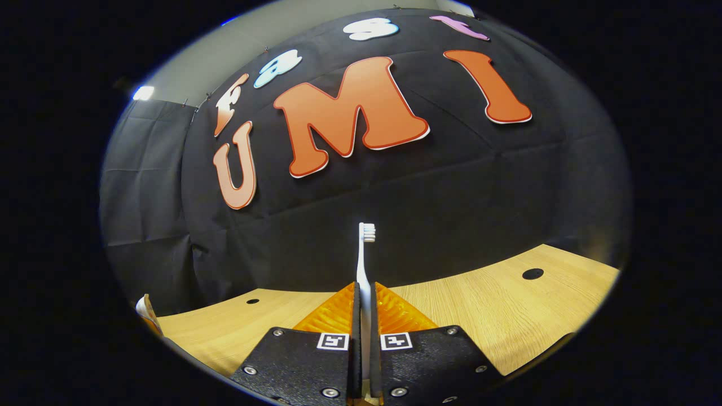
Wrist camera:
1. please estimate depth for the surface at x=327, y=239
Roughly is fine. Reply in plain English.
Depth: 470mm.
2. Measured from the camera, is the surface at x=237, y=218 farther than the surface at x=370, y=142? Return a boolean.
True
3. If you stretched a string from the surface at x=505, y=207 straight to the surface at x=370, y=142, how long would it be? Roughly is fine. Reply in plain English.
I get 360mm.
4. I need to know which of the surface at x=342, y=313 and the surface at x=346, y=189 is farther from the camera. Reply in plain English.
That would be the surface at x=346, y=189.
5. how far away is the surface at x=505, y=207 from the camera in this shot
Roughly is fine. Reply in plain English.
Its depth is about 325mm.
